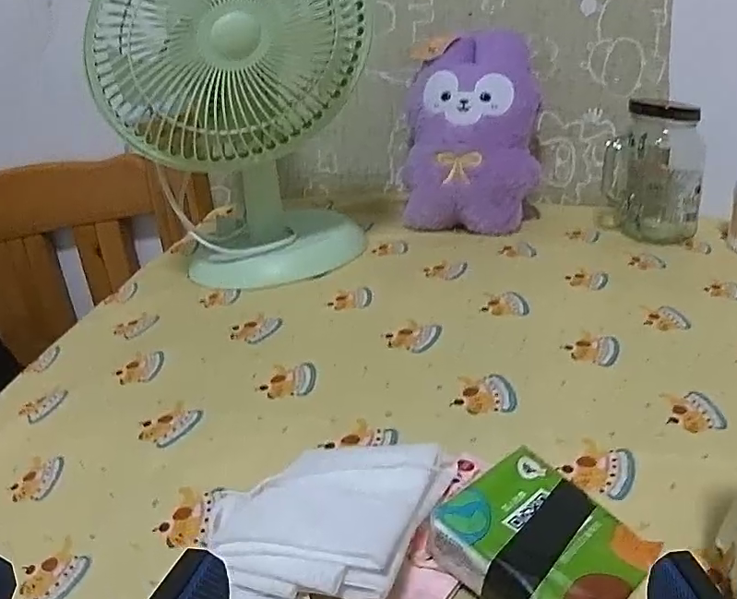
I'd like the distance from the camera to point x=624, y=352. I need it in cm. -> 33.2 centimetres
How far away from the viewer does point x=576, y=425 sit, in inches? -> 10.7 inches
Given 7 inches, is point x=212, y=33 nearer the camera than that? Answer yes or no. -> No
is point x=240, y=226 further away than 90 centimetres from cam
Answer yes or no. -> No
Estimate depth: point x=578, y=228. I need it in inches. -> 21.8 inches
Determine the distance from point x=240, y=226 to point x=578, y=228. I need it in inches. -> 13.3 inches
